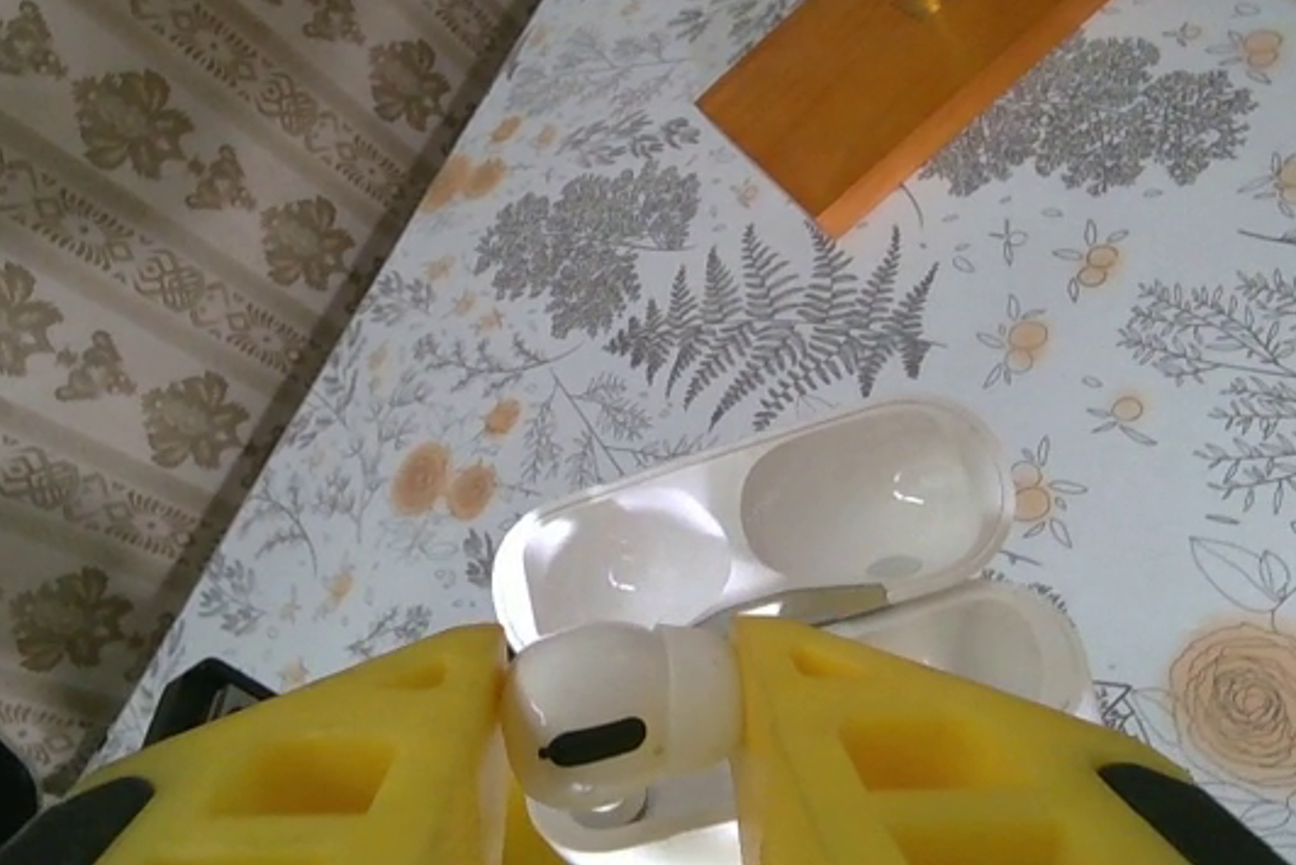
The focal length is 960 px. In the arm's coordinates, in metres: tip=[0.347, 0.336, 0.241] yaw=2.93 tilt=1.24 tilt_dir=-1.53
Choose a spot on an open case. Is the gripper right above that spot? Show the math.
Open case: pixel (797, 566)
Where the gripper would land: (620, 671)
Gap right in the picture: about 0.014 m
Gap up in the picture: about 0.013 m
Picture right, in the arm's axes = (cos(yaw), sin(yaw)) = (cos(2.93), sin(2.93)) = (-0.978, 0.210)
Picture up, in the arm's axes = (-sin(yaw), cos(yaw)) = (-0.210, -0.978)
Move = gap right * picture right + gap up * picture up = 0.014 * (-0.978, 0.210) + 0.013 * (-0.210, -0.978) = (-0.016, -0.010) m
New position = tip + move = (0.347, 0.336) + (-0.016, -0.010) = (0.331, 0.326) m
Length of the move = sqrt((-0.016)^2 + (-0.010)^2) = 0.019 m
Lined up (within 0.02 m)? 0.019 < 0.02, so yes
